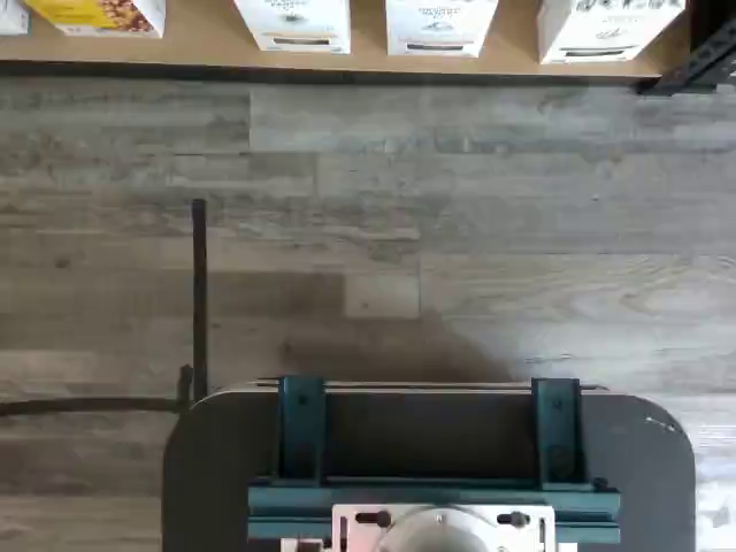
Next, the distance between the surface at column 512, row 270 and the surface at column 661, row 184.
0.242 m
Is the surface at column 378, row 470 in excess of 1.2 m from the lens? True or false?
false
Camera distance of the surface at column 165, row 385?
1.006 m
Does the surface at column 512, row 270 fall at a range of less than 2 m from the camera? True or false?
true
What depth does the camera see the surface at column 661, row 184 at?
0.987 m
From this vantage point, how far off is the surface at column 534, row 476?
0.641 m
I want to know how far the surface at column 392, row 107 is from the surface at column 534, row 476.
0.572 m
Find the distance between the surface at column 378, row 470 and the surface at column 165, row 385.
0.472 m
